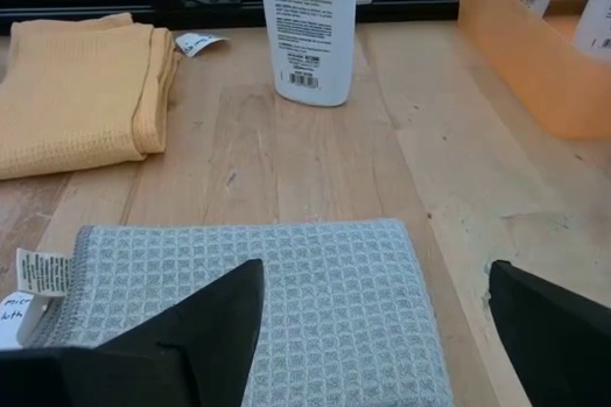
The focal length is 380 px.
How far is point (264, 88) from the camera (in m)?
0.343
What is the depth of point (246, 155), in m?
0.278
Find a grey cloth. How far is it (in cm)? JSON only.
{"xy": [350, 365], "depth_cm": 15.5}
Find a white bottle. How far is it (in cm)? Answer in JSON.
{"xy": [309, 23], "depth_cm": 27.5}
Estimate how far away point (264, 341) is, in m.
0.163
